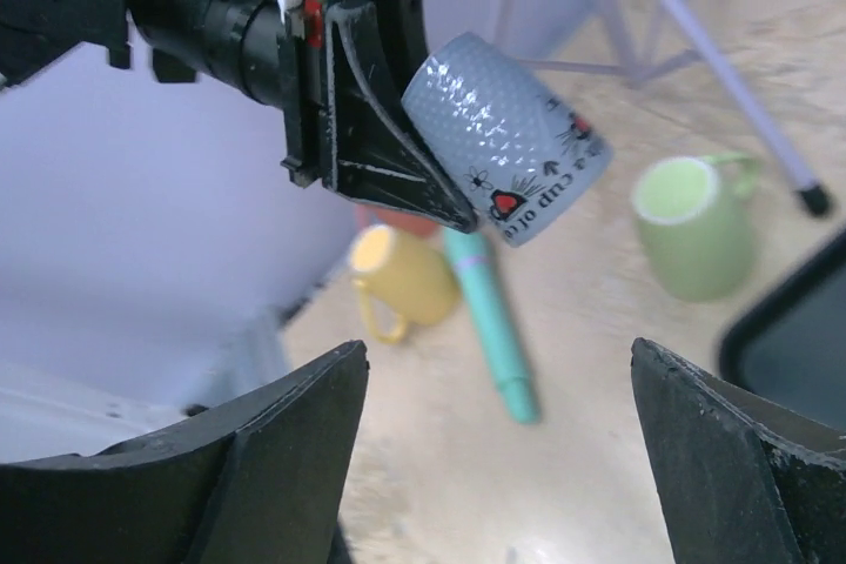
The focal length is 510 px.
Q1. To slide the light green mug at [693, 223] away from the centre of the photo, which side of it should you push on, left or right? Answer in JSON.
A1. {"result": "left"}

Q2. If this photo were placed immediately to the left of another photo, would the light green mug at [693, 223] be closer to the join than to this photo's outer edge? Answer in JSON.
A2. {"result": "yes"}

